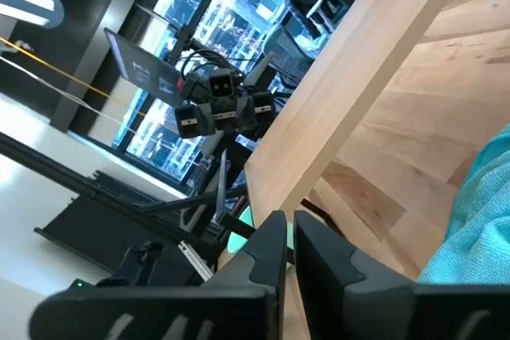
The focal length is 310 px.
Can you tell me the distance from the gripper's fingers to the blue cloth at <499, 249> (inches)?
6.1 inches.
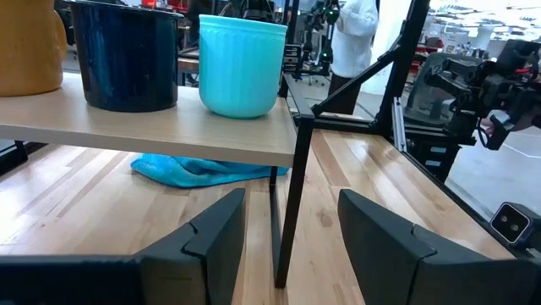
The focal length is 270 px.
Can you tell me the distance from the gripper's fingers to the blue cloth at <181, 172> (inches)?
14.4 inches.
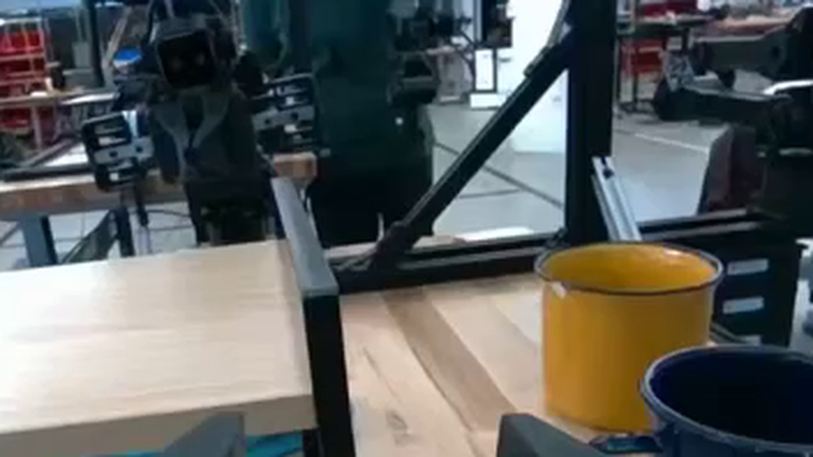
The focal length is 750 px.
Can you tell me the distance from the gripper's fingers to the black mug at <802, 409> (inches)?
12.4 inches.
